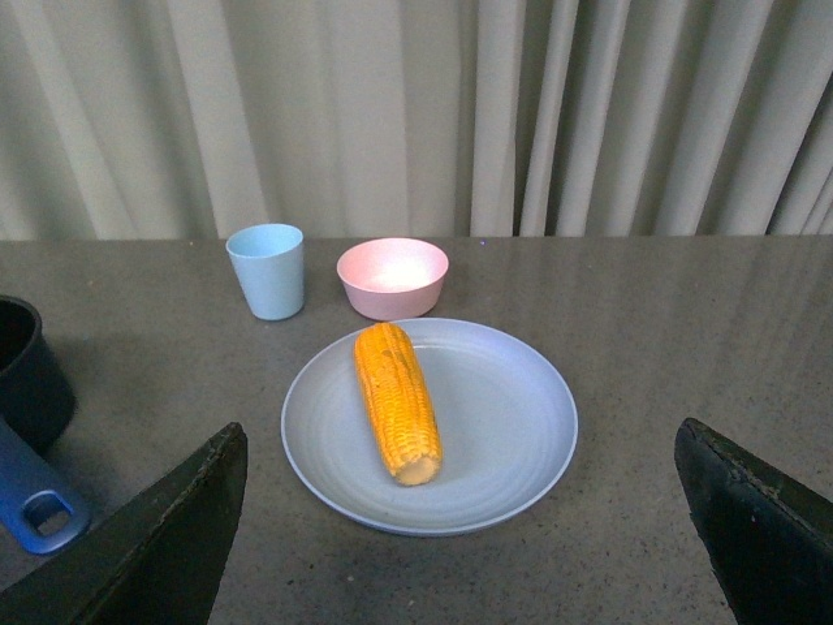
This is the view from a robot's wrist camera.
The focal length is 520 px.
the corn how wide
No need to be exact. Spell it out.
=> Five centimetres
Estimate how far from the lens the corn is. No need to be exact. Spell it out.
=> Thirty-eight centimetres
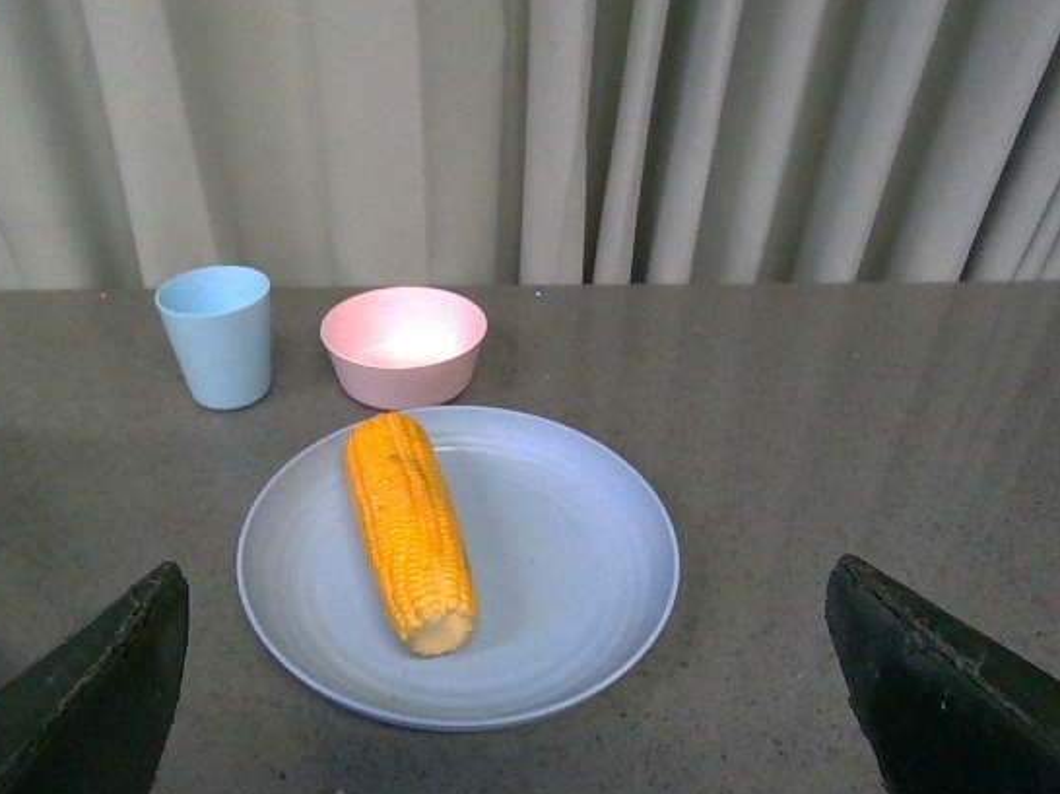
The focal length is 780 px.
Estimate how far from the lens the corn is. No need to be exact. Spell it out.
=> Thirty-seven centimetres
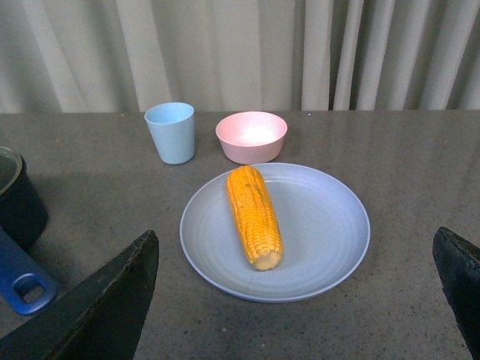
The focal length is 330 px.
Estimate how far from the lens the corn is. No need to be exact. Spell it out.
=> Thirty-seven centimetres
